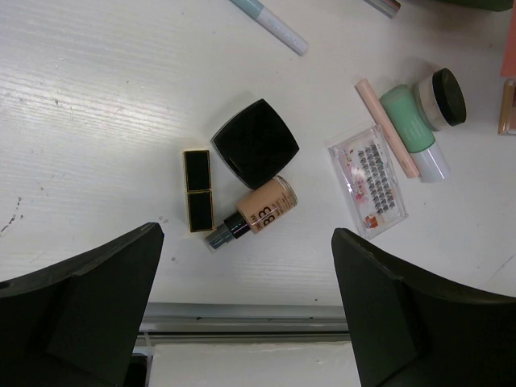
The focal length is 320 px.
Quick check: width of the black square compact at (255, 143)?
Roughly 6.7 centimeters.
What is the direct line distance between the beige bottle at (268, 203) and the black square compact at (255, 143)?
Roughly 5.7 centimeters.
